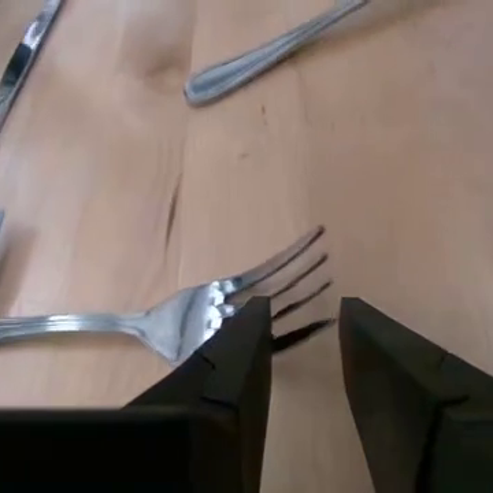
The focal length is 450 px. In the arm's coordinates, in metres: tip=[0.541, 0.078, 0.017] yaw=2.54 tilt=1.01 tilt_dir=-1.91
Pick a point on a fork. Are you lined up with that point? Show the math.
Fork: pixel (86, 326)
Going straight down, the gripper lands at: (324, 339)
Gap right in the image ≈ -0.081 m
Gap up in the image ≈ 0.016 m
Image right, in the arm's axes = (cos(yaw), sin(yaw)) = (cos(2.54), sin(2.54)) = (-0.824, 0.566)
Image up, in the arm's axes = (-sin(yaw), cos(yaw)) = (-0.566, -0.824)
Move = gap right · image right + gap up · image up = -0.081 · (-0.824, 0.566) + 0.016 · (-0.566, -0.824) = (0.058, -0.059) m
Target = tip + move = (0.541, 0.078) + (0.058, -0.059) = (0.599, 0.019) m
Distance to move = √(0.058² + (-0.059)²) = 0.083 m
Lined up (within 0.02 m)? 0.083 ≥ 0.02, so no
